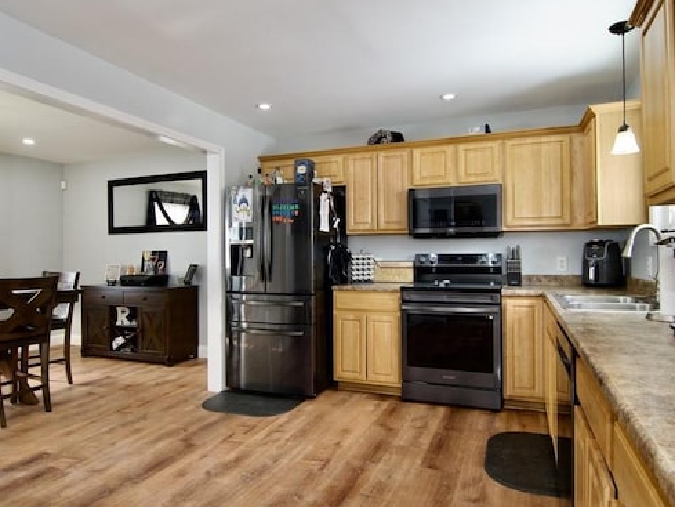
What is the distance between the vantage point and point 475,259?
3.86 meters

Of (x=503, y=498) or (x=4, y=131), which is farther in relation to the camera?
(x=4, y=131)

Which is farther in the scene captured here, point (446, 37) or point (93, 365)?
point (93, 365)

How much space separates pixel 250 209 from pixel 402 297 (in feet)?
4.73

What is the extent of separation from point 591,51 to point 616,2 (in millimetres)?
596

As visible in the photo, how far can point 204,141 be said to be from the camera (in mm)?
3755

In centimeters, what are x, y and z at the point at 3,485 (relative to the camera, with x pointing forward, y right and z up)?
(230, -170, -118)

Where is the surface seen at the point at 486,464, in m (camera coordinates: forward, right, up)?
(2.41, 0.82, -1.16)

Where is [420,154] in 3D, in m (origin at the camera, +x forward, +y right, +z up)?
(3.85, 0.72, 0.87)

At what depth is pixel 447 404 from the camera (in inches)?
132

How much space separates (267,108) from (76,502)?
9.91ft

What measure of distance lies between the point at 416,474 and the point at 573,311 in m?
1.17

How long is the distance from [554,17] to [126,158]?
5.19 m

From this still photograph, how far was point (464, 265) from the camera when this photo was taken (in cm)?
387

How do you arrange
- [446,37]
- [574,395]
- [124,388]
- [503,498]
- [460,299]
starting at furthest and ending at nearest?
[124,388]
[460,299]
[446,37]
[503,498]
[574,395]

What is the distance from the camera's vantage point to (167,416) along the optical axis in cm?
328

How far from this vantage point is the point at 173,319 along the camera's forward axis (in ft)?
15.9

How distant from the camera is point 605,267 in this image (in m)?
3.26

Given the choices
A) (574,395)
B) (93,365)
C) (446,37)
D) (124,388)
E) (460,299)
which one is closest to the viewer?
(574,395)

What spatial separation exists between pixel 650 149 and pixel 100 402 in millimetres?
4010

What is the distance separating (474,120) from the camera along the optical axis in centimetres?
411

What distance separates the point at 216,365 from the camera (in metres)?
3.87

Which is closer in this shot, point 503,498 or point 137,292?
point 503,498
